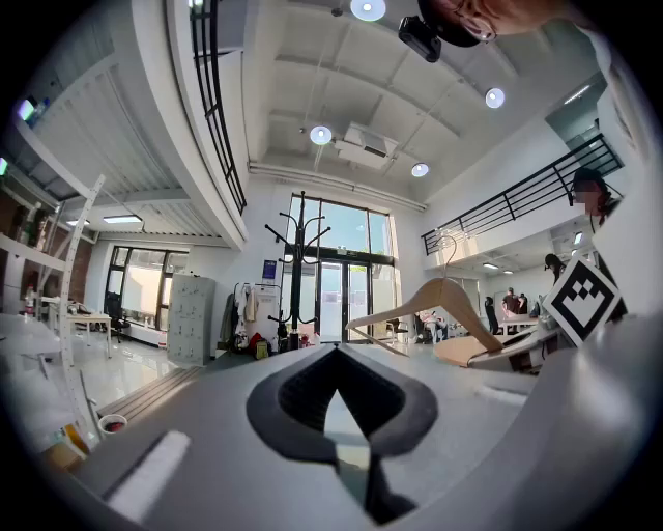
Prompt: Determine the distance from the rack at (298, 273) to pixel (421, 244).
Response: 517.5 centimetres

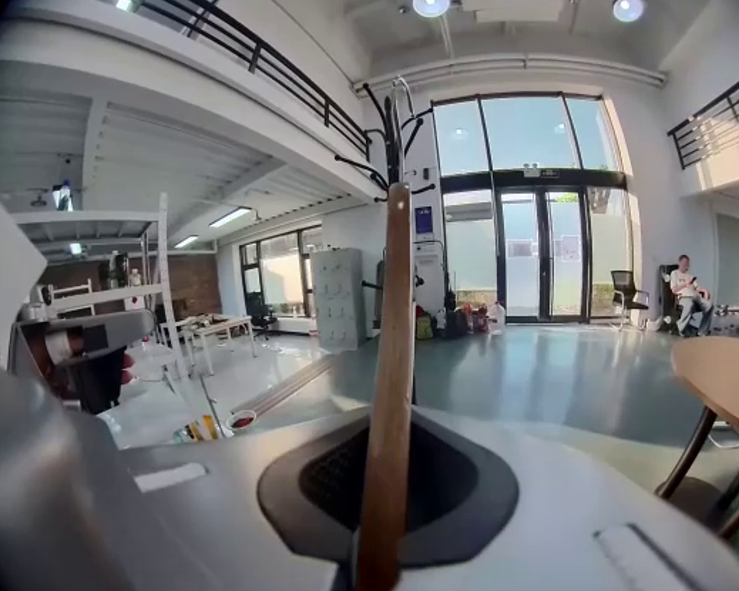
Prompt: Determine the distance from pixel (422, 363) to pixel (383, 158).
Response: 342.6 centimetres

